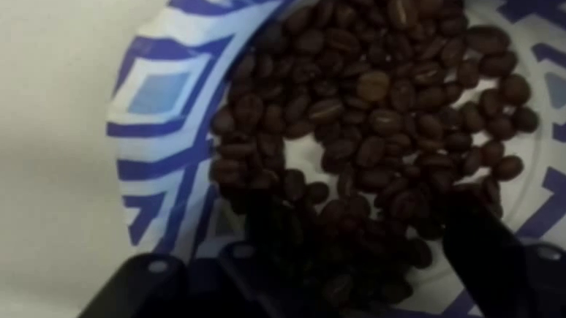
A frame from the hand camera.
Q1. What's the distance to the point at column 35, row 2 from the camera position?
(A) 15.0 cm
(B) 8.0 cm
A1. (A) 15.0 cm

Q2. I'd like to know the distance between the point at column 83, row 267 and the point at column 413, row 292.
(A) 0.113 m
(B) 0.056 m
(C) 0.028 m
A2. (A) 0.113 m

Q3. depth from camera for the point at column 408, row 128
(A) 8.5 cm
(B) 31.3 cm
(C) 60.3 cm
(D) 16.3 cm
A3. (D) 16.3 cm

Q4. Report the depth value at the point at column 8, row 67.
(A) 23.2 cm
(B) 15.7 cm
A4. (B) 15.7 cm

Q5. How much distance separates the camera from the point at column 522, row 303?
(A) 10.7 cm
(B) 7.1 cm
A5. (A) 10.7 cm

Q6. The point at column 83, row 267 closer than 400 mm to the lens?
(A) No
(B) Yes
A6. (B) Yes

